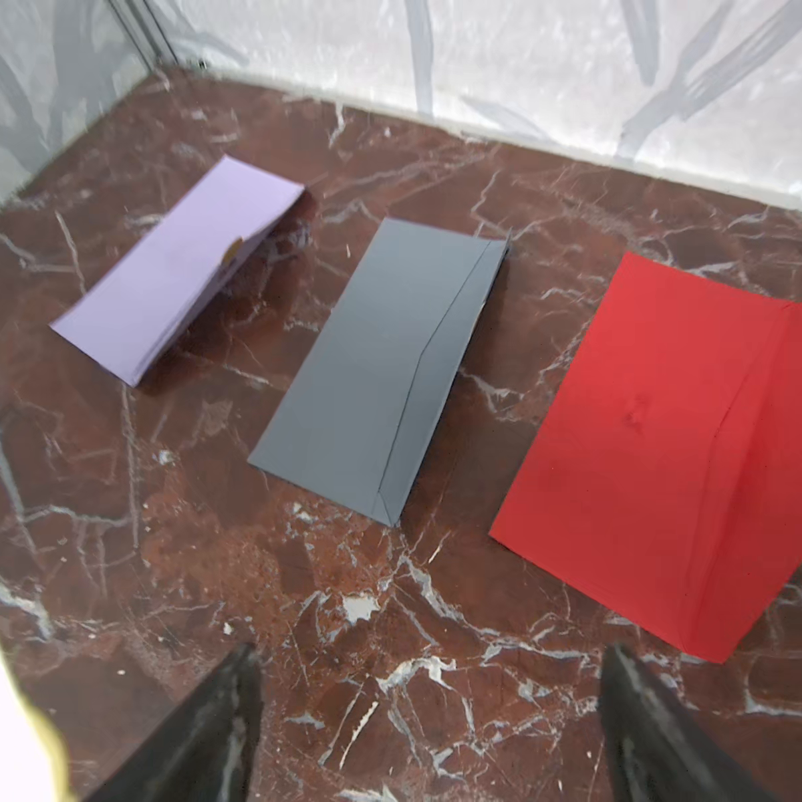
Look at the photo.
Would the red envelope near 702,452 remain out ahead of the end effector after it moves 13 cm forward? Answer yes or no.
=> Yes.
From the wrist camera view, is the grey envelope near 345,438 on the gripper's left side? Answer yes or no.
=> Yes.
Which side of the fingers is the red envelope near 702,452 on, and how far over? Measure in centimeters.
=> 16.1 cm to the right.
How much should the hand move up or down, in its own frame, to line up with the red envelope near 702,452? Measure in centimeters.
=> 5.5 cm down.
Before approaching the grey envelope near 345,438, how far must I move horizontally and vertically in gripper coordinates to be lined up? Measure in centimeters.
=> 5.7 cm to the left, then 6.6 cm down.
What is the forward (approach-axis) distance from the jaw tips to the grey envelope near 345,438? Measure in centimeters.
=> 19.8 cm.
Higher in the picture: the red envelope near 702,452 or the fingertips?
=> The red envelope near 702,452.
